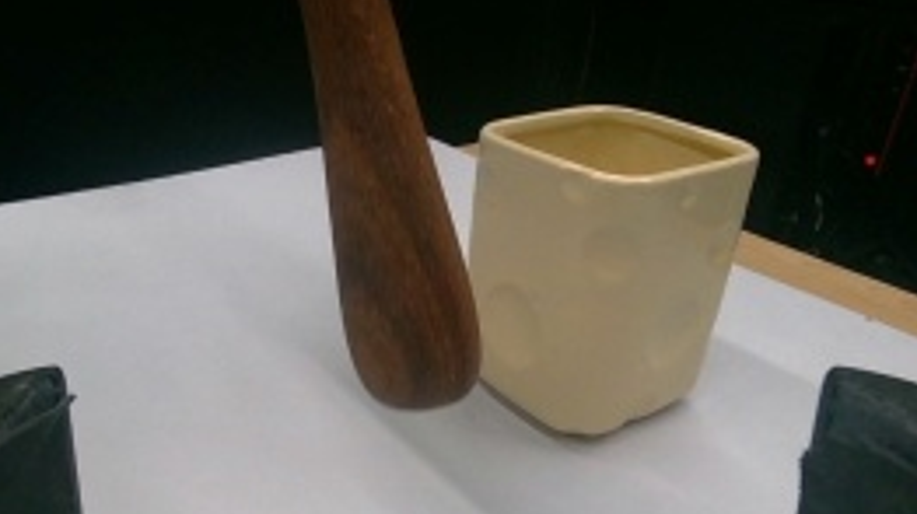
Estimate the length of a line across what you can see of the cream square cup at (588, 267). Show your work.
Physical size ≈ 13.6 cm
Opposite edges: (549, 426), (628, 111)
Apparent size = √((628 - 549)² + (426 - 111)²) = 325 px
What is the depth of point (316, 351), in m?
0.36
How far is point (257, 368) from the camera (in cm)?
34.3
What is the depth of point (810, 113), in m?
1.57
